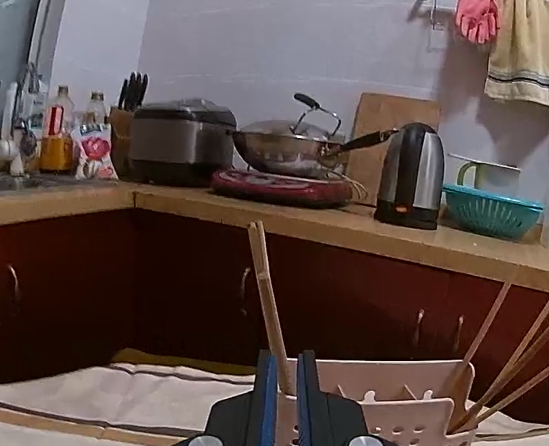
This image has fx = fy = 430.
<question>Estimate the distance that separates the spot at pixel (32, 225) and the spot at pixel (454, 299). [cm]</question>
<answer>79 centimeters</answer>
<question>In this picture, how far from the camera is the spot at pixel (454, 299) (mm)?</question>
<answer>705 millimeters</answer>
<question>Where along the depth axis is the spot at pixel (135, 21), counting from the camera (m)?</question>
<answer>1.56 meters</answer>
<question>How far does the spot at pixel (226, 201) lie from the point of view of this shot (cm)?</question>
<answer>94 centimeters</answer>
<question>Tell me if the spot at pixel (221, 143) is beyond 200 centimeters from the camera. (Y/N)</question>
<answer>N</answer>
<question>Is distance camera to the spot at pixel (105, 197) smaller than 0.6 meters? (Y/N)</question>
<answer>N</answer>
